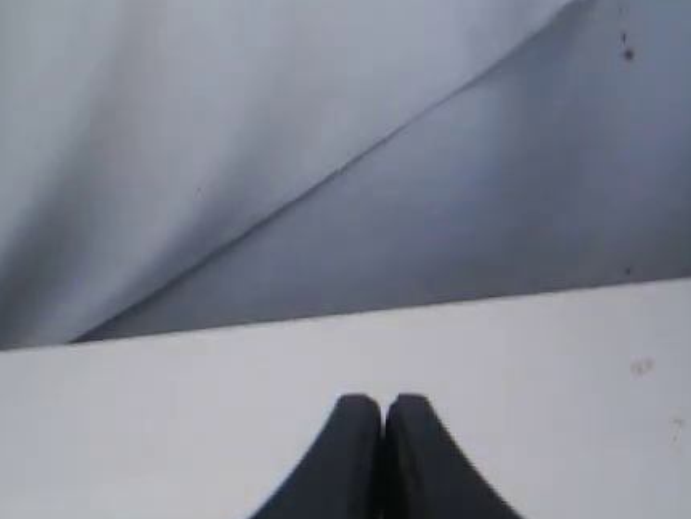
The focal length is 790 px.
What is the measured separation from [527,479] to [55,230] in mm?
562

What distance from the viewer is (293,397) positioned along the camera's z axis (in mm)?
593

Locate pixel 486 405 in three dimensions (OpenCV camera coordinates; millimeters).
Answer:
(96, 100, 536)

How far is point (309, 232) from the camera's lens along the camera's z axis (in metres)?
0.805

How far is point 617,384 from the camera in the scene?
529 millimetres

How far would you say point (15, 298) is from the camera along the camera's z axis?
2.814 feet

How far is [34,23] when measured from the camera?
73.4 cm

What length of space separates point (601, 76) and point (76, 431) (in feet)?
1.765

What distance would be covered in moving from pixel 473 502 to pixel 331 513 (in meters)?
0.016

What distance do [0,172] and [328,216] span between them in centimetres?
32.4

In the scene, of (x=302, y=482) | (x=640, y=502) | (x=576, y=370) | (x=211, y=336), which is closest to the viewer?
(x=302, y=482)

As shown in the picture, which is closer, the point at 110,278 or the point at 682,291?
the point at 682,291

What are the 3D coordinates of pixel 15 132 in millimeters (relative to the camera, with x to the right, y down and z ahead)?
(-316, -122, 779)

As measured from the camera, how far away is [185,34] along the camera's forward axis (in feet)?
2.381

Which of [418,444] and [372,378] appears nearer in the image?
[418,444]

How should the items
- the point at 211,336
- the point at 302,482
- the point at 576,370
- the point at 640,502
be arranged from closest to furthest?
the point at 302,482
the point at 640,502
the point at 576,370
the point at 211,336

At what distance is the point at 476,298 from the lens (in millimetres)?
825

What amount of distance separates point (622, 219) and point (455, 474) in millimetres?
732

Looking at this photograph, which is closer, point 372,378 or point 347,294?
point 372,378

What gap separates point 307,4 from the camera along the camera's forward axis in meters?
0.705

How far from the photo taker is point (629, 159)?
74.9 centimetres

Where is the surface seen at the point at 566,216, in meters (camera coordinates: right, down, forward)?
(0.219, -0.043, 0.778)

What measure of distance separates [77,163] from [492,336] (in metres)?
0.440
